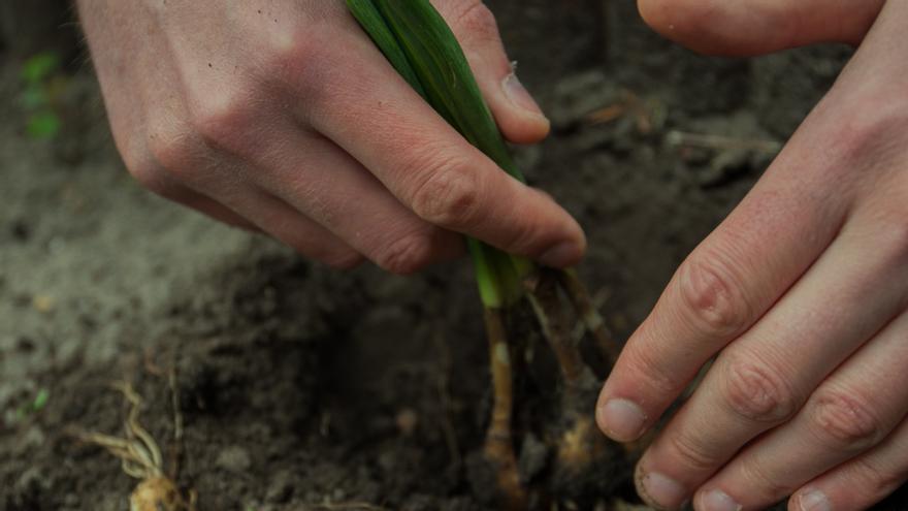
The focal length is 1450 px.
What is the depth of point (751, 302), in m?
0.313
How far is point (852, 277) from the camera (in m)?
0.304
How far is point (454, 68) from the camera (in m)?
0.337
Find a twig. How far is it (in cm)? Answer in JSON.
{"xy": [720, 141], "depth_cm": 46.6}
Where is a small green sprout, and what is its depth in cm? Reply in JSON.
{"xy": [41, 94], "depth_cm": 52.9}
